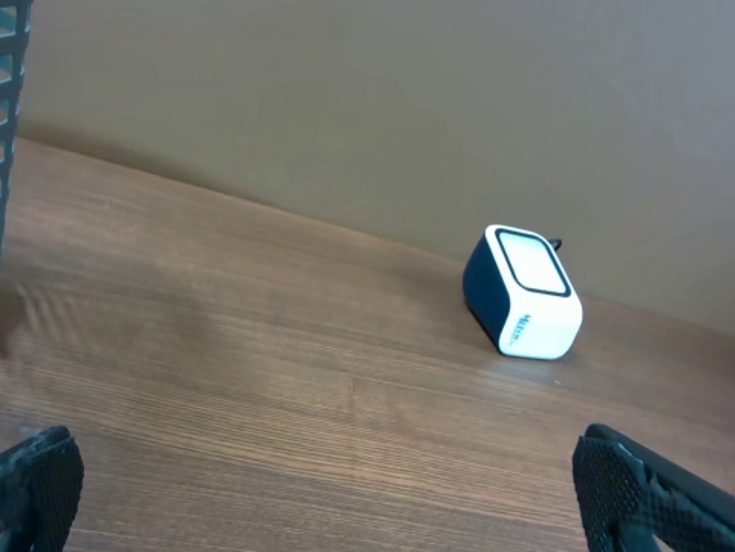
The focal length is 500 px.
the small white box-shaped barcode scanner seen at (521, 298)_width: 98 millimetres
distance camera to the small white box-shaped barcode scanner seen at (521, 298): 464 millimetres
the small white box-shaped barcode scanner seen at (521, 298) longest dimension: 143 millimetres
